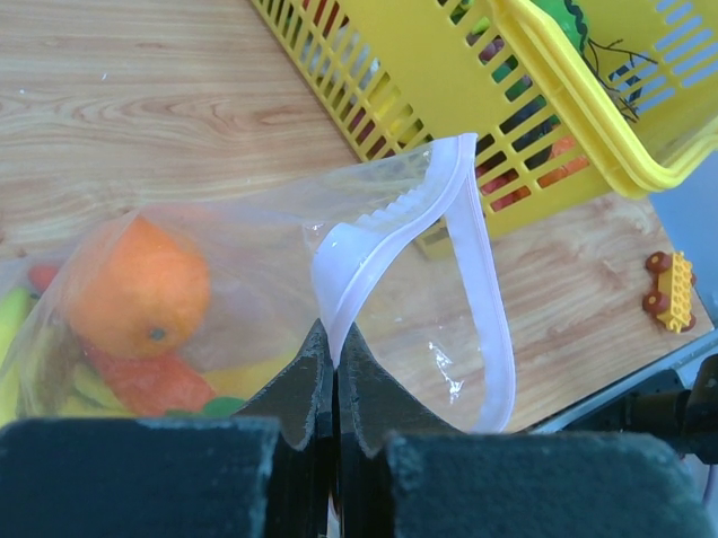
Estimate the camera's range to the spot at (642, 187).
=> ~27.8 cm
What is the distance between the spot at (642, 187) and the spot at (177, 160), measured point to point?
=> ~34.5 cm
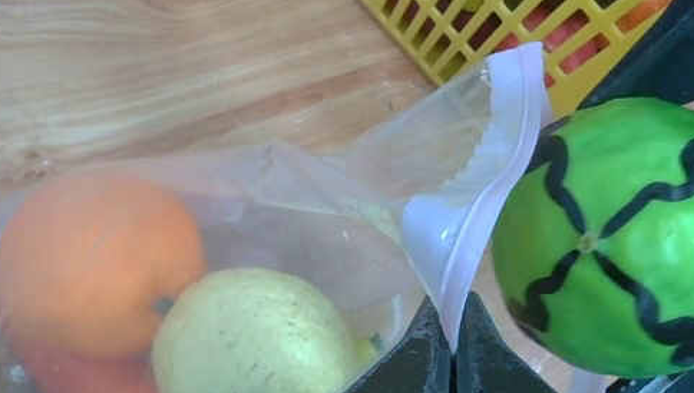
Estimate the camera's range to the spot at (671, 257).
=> ~12.9 cm
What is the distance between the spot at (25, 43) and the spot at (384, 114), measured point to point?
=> ~20.8 cm
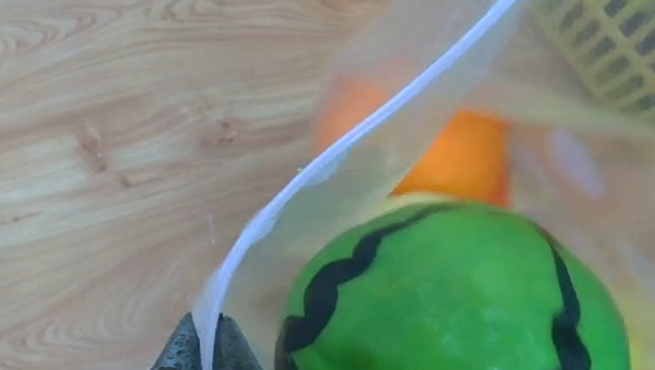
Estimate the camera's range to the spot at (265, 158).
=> ~45.2 cm
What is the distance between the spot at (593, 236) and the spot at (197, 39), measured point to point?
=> ~29.4 cm
